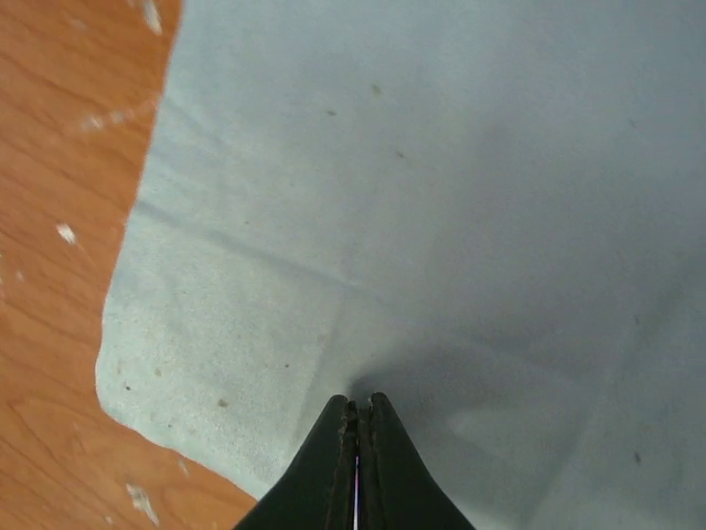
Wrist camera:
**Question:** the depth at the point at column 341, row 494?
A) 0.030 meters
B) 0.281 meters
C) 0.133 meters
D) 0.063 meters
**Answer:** D

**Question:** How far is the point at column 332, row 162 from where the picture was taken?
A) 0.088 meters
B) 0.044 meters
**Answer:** A

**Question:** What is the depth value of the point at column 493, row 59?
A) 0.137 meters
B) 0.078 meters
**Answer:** B

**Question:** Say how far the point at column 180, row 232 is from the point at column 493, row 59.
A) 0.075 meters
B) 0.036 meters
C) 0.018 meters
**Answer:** A

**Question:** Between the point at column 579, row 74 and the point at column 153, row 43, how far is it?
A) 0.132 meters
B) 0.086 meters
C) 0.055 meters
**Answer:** B

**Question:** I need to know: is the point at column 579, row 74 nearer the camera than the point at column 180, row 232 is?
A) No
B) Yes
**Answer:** B

